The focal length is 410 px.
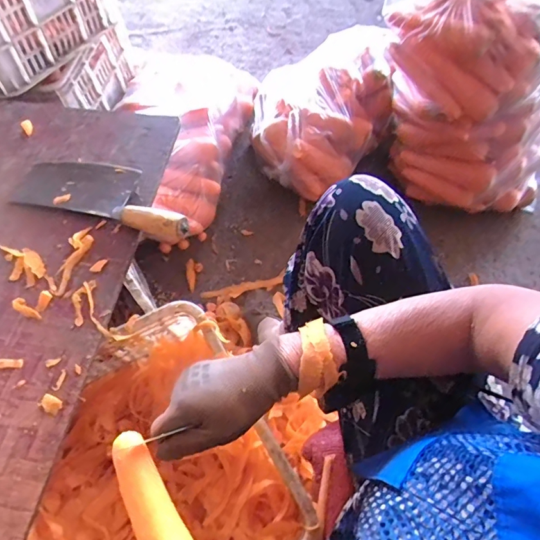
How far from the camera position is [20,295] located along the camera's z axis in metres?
0.514

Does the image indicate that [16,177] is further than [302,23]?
No

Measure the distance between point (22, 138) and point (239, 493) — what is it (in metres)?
0.609

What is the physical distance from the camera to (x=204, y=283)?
928 millimetres

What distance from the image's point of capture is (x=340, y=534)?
389 millimetres

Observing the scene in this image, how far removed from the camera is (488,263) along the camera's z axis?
87.7 cm

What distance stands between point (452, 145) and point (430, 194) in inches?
4.90

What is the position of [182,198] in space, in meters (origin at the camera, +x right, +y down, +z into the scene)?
(-0.180, -0.147, 0.858)

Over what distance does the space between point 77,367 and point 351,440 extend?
12.87 inches

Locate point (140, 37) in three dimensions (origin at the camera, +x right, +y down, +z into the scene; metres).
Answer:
(-0.392, -0.705, 1.278)

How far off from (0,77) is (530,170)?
1.037 metres

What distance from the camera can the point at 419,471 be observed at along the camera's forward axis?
0.323 m

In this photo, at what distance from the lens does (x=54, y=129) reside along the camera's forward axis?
0.646 metres

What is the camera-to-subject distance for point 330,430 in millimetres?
549

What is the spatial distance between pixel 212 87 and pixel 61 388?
72.4cm

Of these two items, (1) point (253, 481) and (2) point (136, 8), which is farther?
(2) point (136, 8)

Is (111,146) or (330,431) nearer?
(330,431)

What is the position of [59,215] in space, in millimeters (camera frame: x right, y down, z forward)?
(-285, -73, 569)

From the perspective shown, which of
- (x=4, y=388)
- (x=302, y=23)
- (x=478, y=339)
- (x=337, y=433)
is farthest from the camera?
(x=302, y=23)

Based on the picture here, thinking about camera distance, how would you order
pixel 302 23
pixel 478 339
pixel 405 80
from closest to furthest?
pixel 478 339 < pixel 405 80 < pixel 302 23

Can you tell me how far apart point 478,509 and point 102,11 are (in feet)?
3.257

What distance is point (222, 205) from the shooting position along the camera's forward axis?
1.022 m

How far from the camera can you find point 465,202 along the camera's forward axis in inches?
34.54
